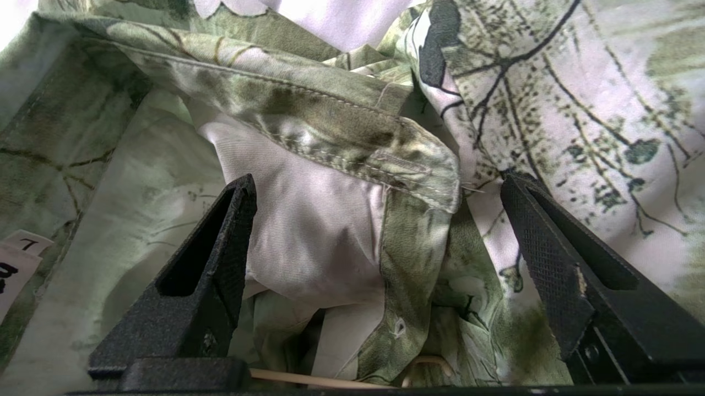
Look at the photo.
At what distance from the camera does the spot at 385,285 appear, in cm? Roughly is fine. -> Its depth is about 14 centimeters.
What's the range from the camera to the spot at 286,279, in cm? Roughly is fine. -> Its depth is about 14 centimeters.
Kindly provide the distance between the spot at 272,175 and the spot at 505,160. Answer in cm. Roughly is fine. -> Somewhere around 8 centimeters.
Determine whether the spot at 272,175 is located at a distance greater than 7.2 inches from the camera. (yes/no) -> no
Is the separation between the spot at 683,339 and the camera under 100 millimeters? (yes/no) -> yes
